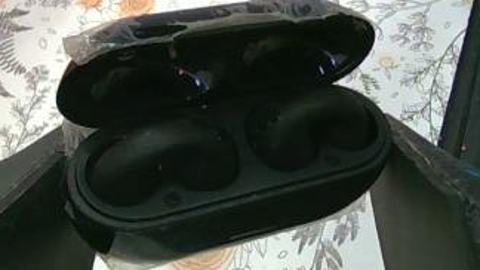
**Question:** The small dark rounded earbud at (288, 131) — how wide is it in reality? Roughly is fine.
**Answer:** ~12 millimetres

**Question:** how wide the black oval charging case is? Roughly is fine.
**Answer:** ~61 millimetres

